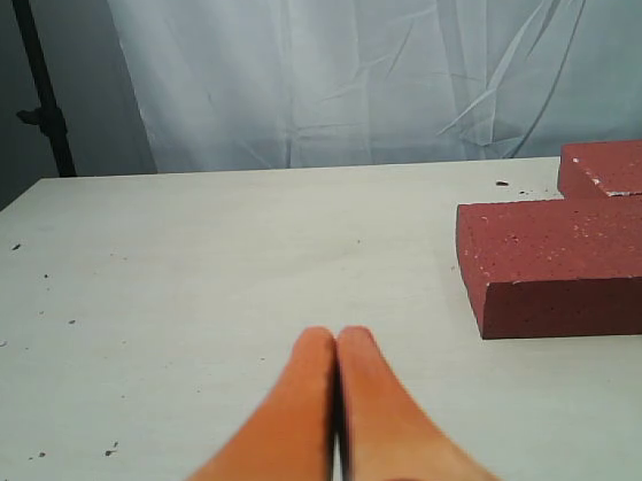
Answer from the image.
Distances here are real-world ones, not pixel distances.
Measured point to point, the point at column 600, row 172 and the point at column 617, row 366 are 208mm apart.
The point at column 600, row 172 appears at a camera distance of 513mm.
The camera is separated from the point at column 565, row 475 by 311mm.
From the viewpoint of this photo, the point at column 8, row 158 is 797mm away.
